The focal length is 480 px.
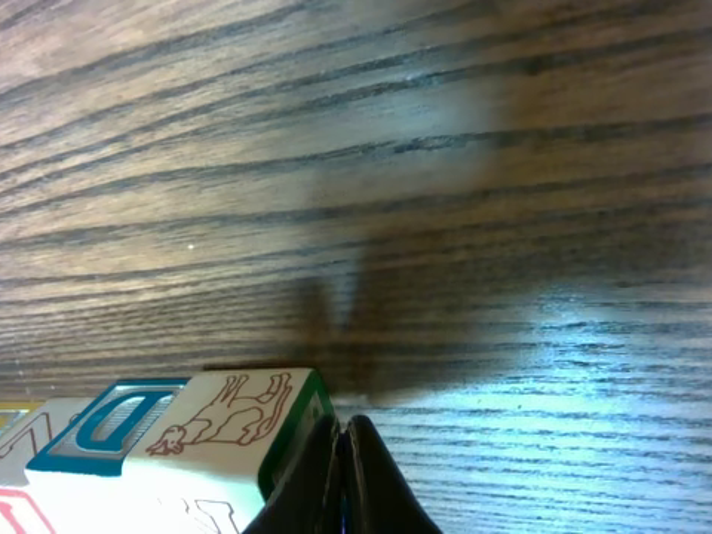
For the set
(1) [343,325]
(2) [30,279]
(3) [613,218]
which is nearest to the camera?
(3) [613,218]

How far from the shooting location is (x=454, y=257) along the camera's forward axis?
0.08m

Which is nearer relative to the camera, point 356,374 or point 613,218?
point 613,218

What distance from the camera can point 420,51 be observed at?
0.07 m

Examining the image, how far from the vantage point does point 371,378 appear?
10.0 centimetres

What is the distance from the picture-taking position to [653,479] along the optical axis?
9.2 cm

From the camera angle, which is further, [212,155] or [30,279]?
[30,279]

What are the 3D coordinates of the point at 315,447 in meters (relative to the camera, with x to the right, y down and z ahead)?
(-0.007, 0.029, 0.077)

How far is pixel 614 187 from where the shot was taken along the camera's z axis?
71 mm

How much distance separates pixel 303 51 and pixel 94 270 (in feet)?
0.23

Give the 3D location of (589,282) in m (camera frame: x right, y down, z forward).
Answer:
(0.038, 0.003, 0.078)

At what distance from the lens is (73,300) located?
4.51 inches

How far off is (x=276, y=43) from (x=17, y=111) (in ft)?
0.20

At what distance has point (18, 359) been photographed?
0.13m

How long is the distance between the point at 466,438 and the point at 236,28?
0.09 meters

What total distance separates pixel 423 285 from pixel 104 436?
0.07 meters

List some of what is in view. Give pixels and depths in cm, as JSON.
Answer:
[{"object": "animal block", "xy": [227, 413], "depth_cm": 9.4}]

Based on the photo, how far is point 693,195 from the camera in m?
0.07
